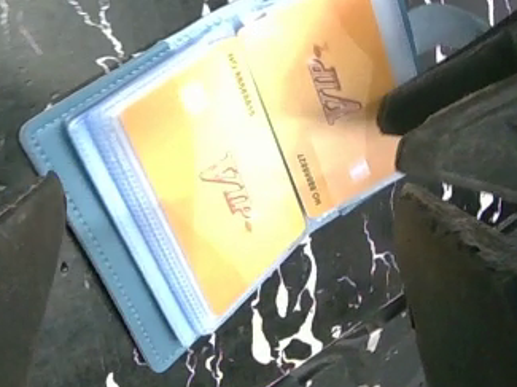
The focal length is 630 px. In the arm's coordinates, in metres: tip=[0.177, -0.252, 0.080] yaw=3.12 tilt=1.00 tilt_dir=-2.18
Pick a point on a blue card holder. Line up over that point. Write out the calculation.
Blue card holder: pixel (143, 293)
Spot straight below the gripper: (107, 167)
Error right in the picture ≈ 0.016 m
Error up in the picture ≈ -0.045 m
Picture right, in the arm's axes = (cos(yaw), sin(yaw)) = (cos(3.12), sin(3.12)) = (-1.000, 0.022)
Picture up, in the arm's axes = (-sin(yaw), cos(yaw)) = (-0.022, -1.000)
Move = error right · picture right + error up · picture up = 0.016 · (-1.000, 0.022) + (-0.045) · (-0.022, -1.000) = (-0.015, 0.045) m
New position = tip + move = (0.177, -0.252) + (-0.015, 0.045) = (0.162, -0.207) m
Length of the move = √((-0.015)² + 0.045²) = 0.047 m
Already lined up (within 0.02 m)? 0.047 ≥ 0.02, so no
